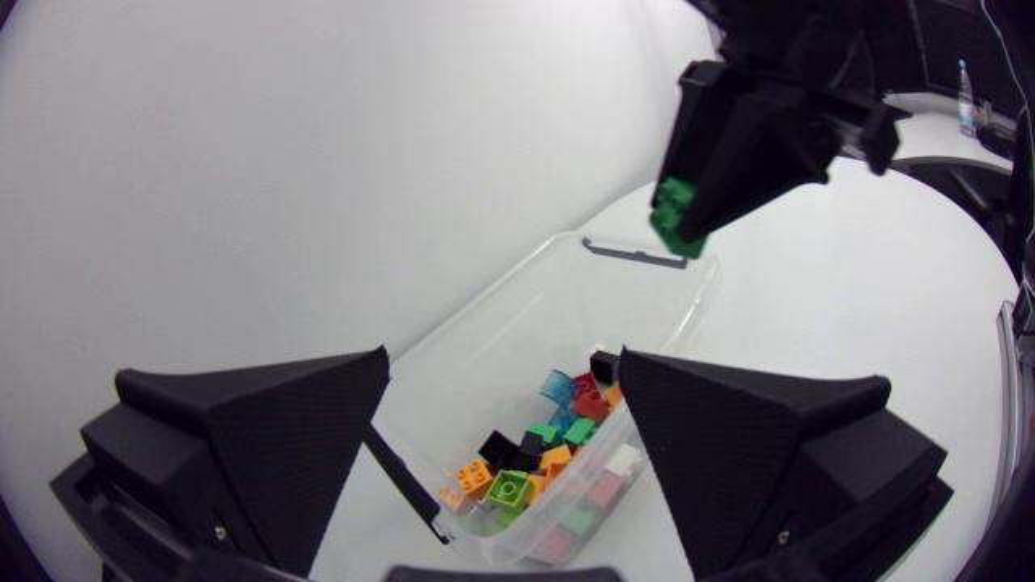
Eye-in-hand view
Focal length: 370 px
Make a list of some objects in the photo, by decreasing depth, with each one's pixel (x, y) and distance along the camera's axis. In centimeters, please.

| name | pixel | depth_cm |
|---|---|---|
| red toy block | [584, 383] | 39.7 |
| blue toy block | [558, 387] | 37.8 |
| blue toy block | [563, 417] | 36.1 |
| red toy block | [595, 409] | 34.5 |
| clear plastic bin | [484, 369] | 33.9 |
| orange toy block | [560, 455] | 31.6 |
| orange toy block | [474, 479] | 30.9 |
| red toy block | [608, 485] | 24.9 |
| red toy block | [555, 545] | 21.5 |

